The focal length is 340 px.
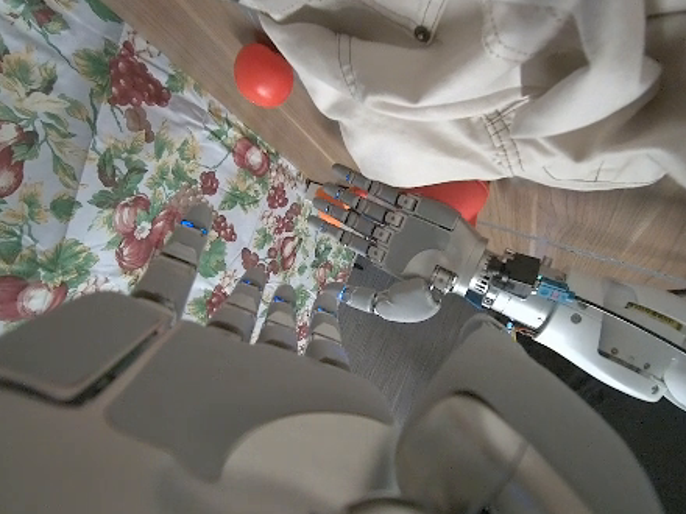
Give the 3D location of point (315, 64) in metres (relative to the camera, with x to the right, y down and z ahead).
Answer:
(-0.018, -0.112, 0.217)

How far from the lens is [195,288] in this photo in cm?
67.9

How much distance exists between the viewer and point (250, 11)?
12.67 inches

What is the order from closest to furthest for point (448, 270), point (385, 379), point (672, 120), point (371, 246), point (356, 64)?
point (672, 120)
point (356, 64)
point (448, 270)
point (371, 246)
point (385, 379)

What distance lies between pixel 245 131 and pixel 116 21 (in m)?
0.251

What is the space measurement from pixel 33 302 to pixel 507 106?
589 millimetres

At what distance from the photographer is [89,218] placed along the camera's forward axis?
479 mm

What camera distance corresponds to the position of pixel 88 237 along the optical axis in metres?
0.485

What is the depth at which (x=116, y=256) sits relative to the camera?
545mm

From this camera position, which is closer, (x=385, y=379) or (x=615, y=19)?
(x=615, y=19)

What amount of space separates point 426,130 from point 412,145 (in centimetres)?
1.8

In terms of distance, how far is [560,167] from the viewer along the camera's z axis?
0.811 ft

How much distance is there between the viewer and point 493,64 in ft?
0.555

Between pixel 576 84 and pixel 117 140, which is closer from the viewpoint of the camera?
pixel 576 84

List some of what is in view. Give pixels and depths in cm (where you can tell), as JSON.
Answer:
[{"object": "jacket", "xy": [540, 63]}, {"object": "ball", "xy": [262, 73], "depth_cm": 35.2}]

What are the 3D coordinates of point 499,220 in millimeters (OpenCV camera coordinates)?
(245, -53, 554)

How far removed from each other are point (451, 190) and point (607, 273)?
0.347 metres

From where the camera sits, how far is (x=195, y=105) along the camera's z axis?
57.4cm
